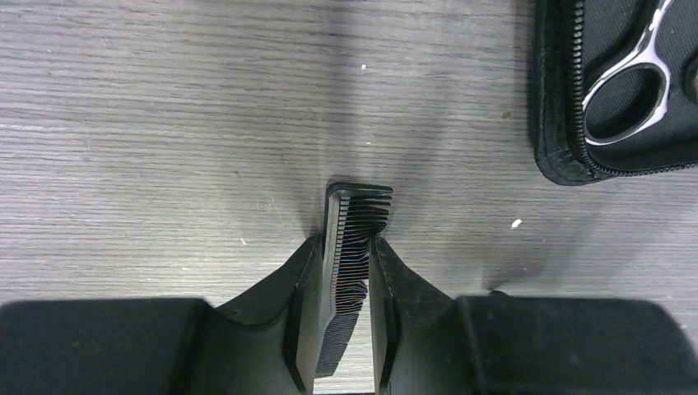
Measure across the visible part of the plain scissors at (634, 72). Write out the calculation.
True size ≈ 1.9 cm
Edges: (600, 71), (670, 74)
Size in the image = √((670 − 600)² + (74 − 71)²) = 70 px
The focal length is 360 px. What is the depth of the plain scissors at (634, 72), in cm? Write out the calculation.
Depth = focal length × true size / size in the image = 360 × 1.9 / 70 = 9.8 cm
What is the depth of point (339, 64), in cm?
9.9
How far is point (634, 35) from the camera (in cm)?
8.9
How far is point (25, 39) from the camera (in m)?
0.089
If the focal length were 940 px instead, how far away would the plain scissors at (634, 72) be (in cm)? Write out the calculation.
Depth = focal length × true size / size in the image = 940 × 1.9 / 70 = 25.5 cm
